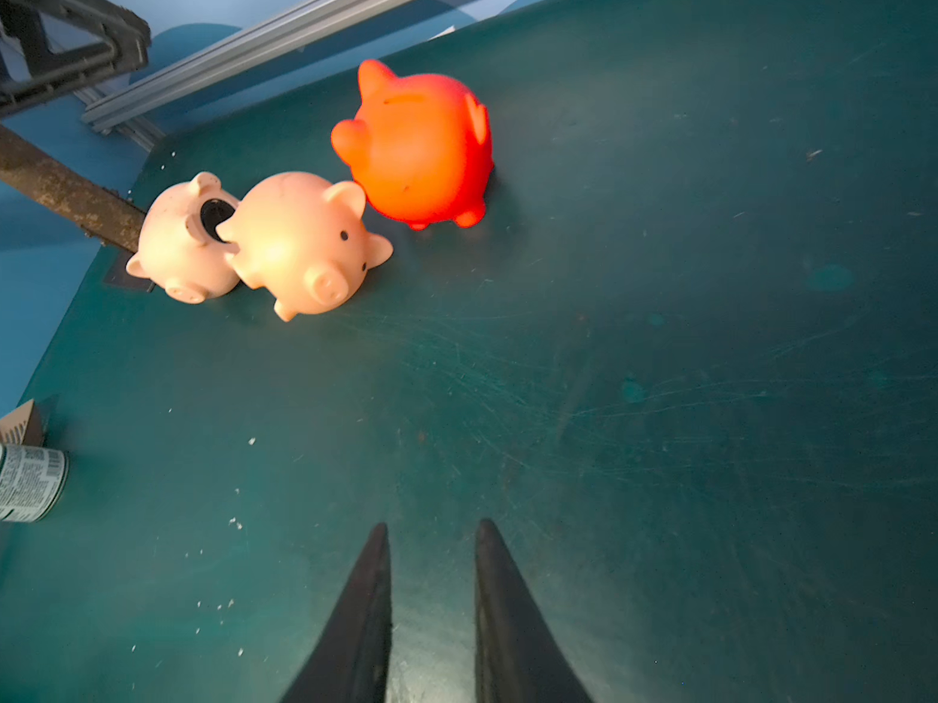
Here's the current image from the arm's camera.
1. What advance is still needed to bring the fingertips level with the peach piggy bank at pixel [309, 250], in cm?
23.6 centimetres
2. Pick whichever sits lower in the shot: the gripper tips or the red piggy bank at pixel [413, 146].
the gripper tips
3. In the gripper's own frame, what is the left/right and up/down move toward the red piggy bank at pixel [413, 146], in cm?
left by 0.9 centimetres; up by 6.4 centimetres
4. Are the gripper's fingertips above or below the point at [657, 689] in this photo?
above
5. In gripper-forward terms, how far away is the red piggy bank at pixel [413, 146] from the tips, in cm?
25.6 centimetres
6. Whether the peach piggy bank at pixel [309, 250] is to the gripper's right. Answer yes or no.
no
